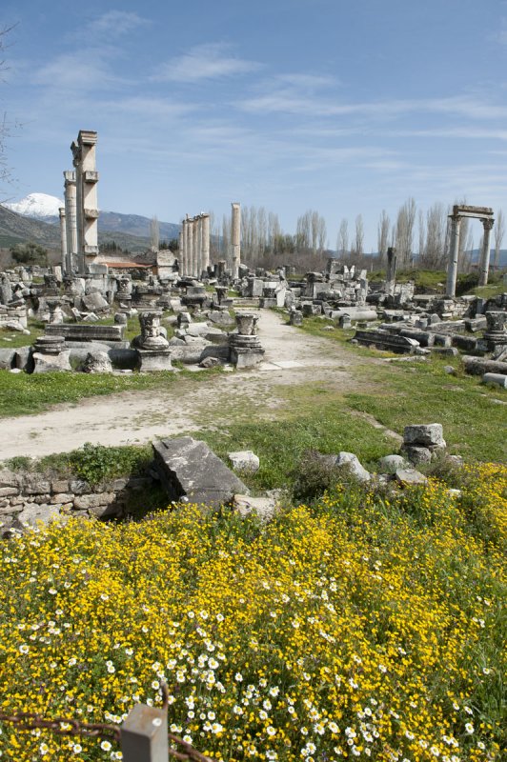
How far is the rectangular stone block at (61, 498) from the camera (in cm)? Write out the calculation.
Opposite edges: (50, 498), (73, 499)
Actual span ~ 30.3 cm
Span in pixels = sqrt((73 - 50)**2 + (499 - 498)**2) = 23 px
Focal length ~ 550 px
Distance = focal length * actual span / span in pixels = 550 * 30.3 / 23 = 724.6 cm
